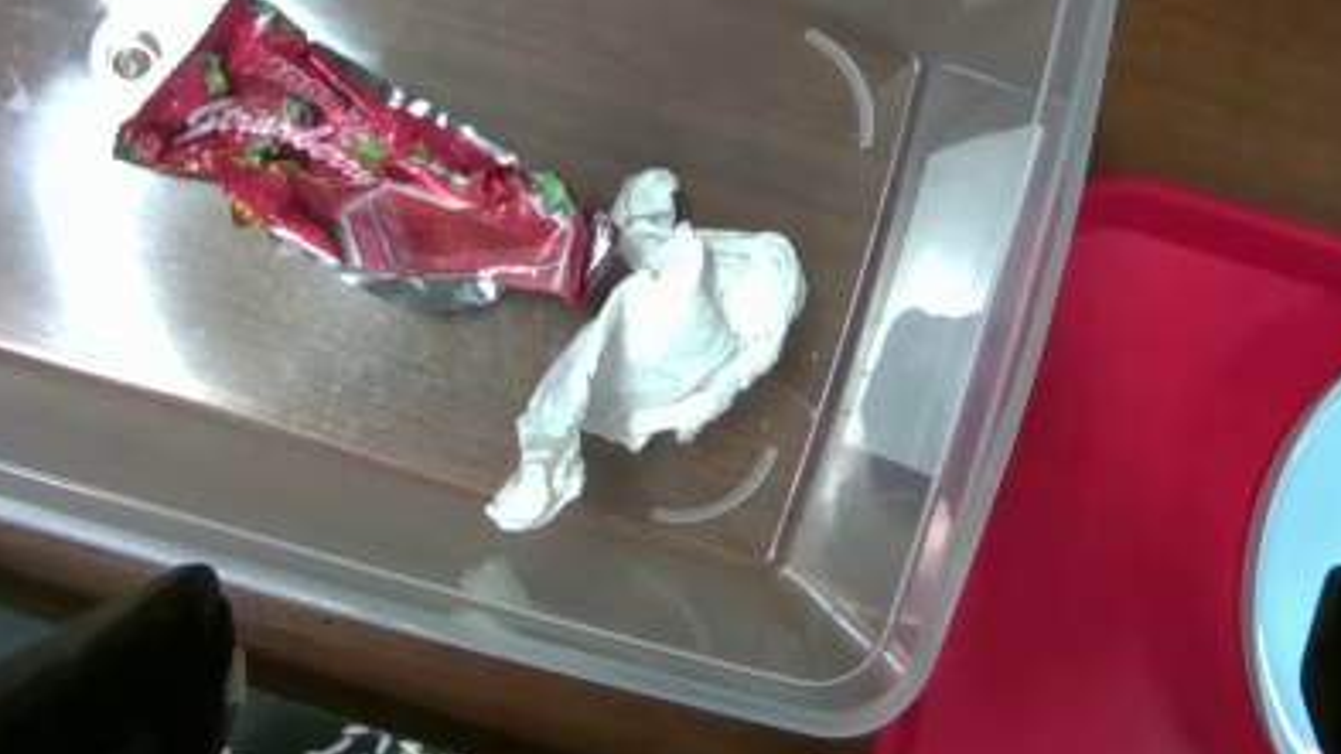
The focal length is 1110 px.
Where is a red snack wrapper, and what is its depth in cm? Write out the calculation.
Position in the image: (342, 162)
Edge pixels: (171, 68), (584, 287)
Size in the image = √((584 - 171)² + (287 - 68)²) = 467 px
Real size ≈ 11.3 cm
Distance = focal length · real size / size in the image = 1110 · 11.3 / 467 = 26.9 cm
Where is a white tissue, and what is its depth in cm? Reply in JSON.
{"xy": [684, 342], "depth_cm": 27.6}
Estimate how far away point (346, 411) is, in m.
0.29
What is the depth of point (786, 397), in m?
0.31
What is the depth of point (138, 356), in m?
0.28
